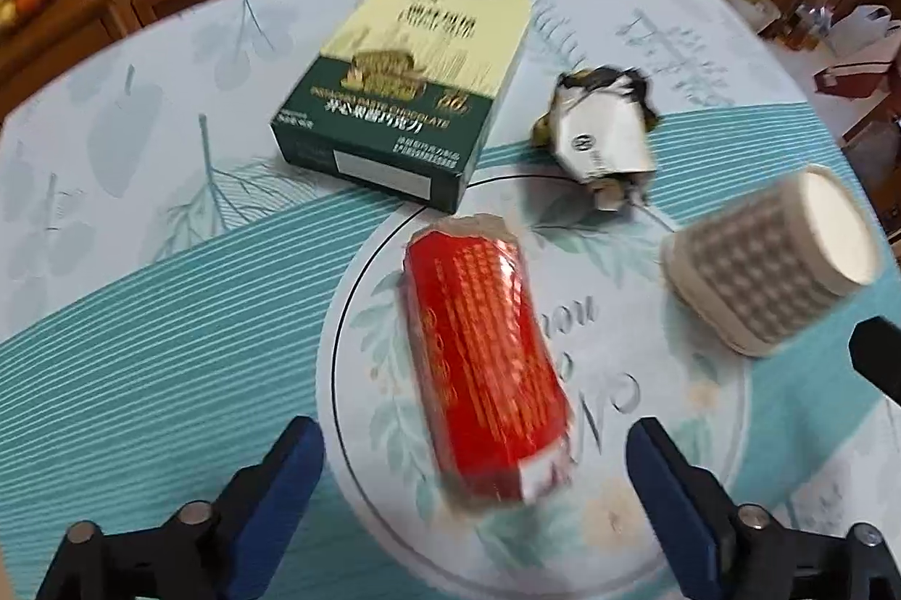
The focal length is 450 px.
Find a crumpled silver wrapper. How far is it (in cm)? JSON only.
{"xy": [602, 127], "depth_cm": 16.4}
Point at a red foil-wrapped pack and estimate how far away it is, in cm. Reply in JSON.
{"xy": [483, 367], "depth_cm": 13.9}
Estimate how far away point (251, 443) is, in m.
0.16
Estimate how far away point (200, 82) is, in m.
0.20
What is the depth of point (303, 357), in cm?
16.9
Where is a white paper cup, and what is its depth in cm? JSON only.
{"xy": [769, 265], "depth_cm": 14.5}
